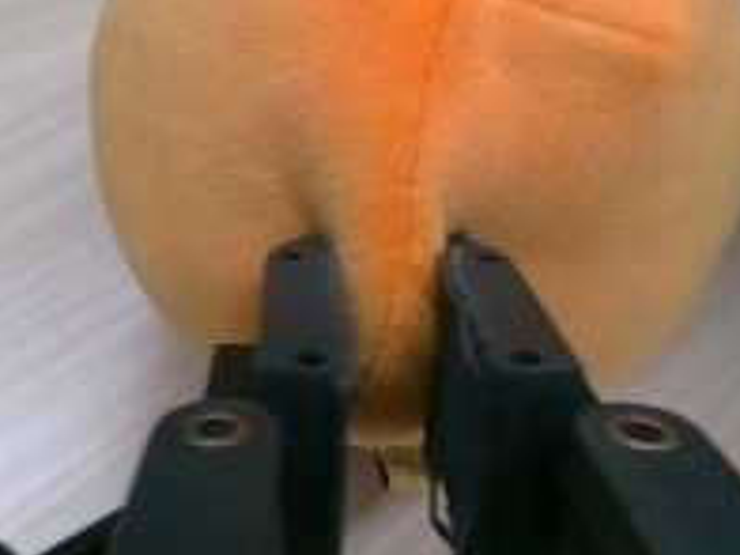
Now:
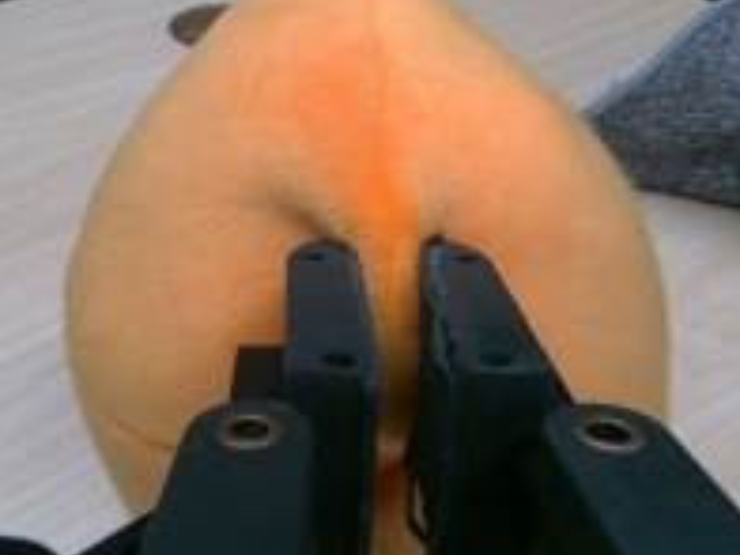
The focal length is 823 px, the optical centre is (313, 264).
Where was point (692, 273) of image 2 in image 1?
hidden
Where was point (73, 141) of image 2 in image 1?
out of view
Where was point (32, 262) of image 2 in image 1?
out of view
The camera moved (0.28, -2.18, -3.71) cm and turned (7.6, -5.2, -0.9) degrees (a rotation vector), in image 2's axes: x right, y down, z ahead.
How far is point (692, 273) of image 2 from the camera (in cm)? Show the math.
In image 1: hidden, so can't triangulate
Estimated depth ≈ 29.6 cm
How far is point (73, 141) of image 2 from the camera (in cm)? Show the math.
In image 1: out of view, so can't triangulate
Estimated depth ≈ 33.9 cm
